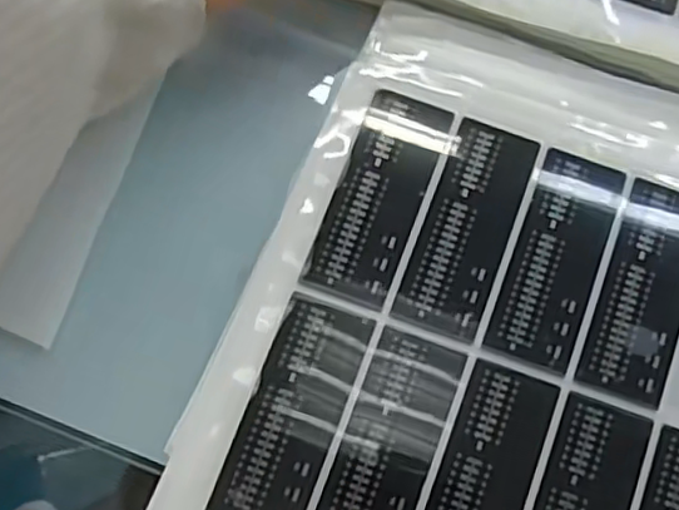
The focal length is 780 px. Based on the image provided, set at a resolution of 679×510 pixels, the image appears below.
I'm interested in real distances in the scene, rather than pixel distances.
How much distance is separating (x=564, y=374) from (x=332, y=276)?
10.0cm

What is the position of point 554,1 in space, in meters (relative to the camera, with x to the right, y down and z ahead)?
(0.094, -0.108, 0.341)

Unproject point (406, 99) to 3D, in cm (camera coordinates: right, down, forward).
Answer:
(3.0, -6.6, 34.2)

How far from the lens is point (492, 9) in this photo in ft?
1.13

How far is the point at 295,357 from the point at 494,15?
0.17 metres

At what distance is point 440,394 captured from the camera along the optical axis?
299mm

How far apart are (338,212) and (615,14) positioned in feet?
0.48

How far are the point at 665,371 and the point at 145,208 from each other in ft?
0.77

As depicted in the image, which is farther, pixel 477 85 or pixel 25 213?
pixel 477 85

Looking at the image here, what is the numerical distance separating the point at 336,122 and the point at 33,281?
140mm

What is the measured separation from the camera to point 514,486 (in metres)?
0.29

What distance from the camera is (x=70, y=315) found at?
0.34 meters

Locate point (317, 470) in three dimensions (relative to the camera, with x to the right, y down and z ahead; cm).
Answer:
(-0.7, 8.3, 29.3)

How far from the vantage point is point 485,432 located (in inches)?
11.56

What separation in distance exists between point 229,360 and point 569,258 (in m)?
0.14

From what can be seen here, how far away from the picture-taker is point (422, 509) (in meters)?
0.29

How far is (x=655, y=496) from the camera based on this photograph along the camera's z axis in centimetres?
28.3

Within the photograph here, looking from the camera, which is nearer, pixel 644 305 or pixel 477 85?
pixel 644 305

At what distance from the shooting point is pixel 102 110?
13.58 inches

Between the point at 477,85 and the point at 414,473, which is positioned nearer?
the point at 414,473

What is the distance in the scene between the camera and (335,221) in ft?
1.06
